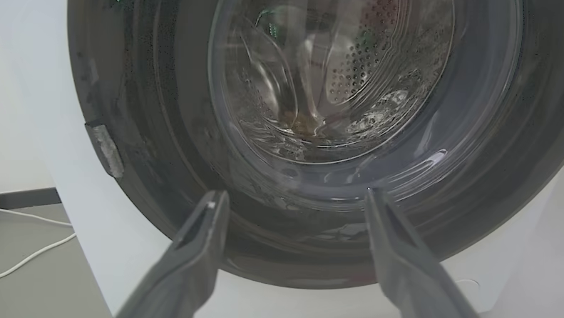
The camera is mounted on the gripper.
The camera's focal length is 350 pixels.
The estimated depth of the spot at column 87, row 170 from the camera is 33.5 cm.
Measured from the camera, the farther of the spot at column 5, row 237 and the spot at column 112, row 40 is the spot at column 5, row 237.
The spot at column 188, row 17 is at a depth of 27.8 cm.
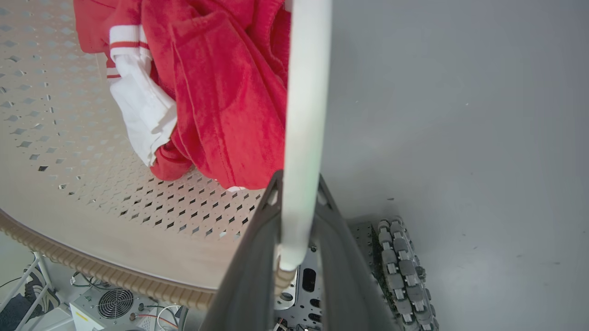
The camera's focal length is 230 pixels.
The estimated depth of the spot at column 501, row 25 from the camera is 32.0 cm.
Measured from the camera, the farther of the spot at column 443, row 161 and the spot at column 470, row 12 is the spot at column 443, row 161.
The spot at column 506, row 220 is at a depth of 42.9 cm.
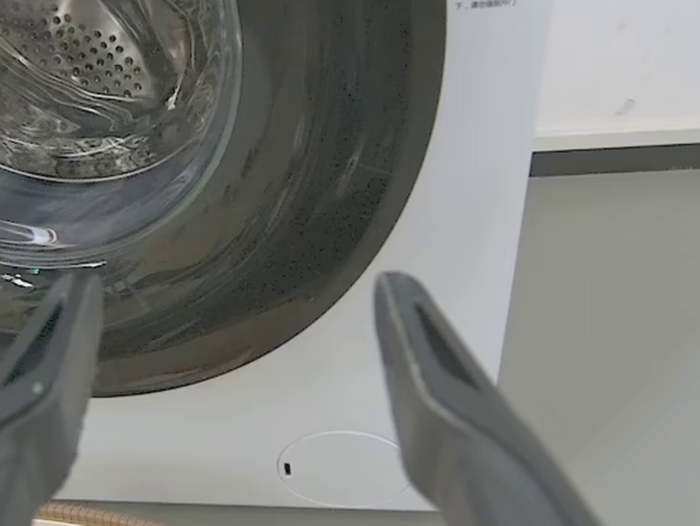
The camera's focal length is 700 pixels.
The estimated depth of the spot at column 589, row 437 from the camera is 73.7 cm.
Measured from the camera, the farther of the spot at column 197, row 267 and the spot at column 223, row 482 is the spot at column 223, row 482.
The spot at column 599, row 463 is at a depth of 71.2 cm.
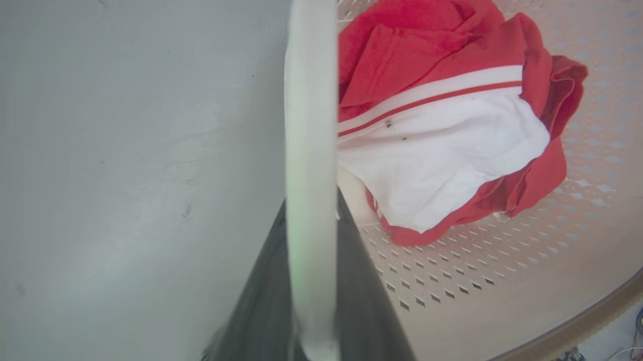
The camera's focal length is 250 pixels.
The estimated depth of the spot at column 424, row 63 from the camera is 18.5 cm.
Measured from the camera, the farther of the spot at column 75, row 95 and the spot at column 400, row 51 is the spot at column 75, row 95.
The spot at column 358, row 160 is at a depth of 21.7 cm.
